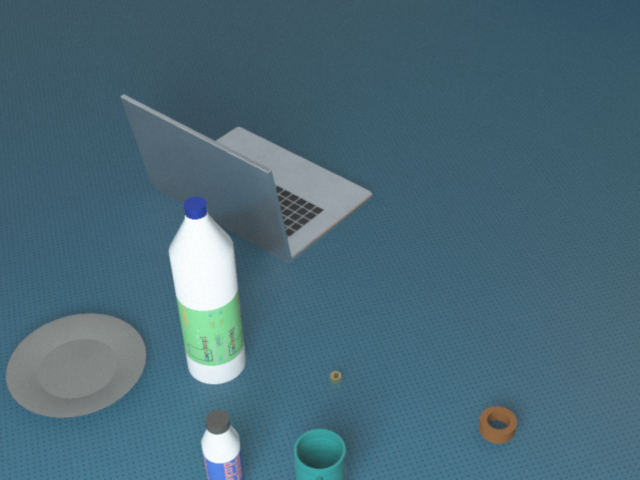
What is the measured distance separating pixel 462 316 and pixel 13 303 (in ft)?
2.385

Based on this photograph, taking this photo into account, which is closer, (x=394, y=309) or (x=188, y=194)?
(x=394, y=309)

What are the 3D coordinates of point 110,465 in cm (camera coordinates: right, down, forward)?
(-29.0, 31.2, 139.6)

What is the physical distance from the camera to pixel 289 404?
4.819ft

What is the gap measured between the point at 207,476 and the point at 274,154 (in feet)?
2.471

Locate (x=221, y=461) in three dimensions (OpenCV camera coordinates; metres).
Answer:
(-0.126, 0.283, 1.287)

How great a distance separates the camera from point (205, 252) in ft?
4.413

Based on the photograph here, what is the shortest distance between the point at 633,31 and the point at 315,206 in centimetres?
93.3

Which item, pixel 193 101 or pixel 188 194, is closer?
pixel 188 194

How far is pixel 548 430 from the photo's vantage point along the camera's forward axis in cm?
142.2

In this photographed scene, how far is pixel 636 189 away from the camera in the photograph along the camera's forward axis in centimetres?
182.4

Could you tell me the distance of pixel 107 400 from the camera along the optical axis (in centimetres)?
146.6

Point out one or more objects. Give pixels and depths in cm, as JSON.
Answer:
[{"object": "bottle", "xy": [221, 448], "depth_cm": 127.6}, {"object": "plate", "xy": [76, 365], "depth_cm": 153.1}]

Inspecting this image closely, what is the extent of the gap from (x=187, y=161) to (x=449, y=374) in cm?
56.7

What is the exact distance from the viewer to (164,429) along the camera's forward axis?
1440 mm

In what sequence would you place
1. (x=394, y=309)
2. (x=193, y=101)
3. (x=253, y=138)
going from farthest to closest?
(x=193, y=101)
(x=253, y=138)
(x=394, y=309)

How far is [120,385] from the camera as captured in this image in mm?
1489

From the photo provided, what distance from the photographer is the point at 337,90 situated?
2.095 meters
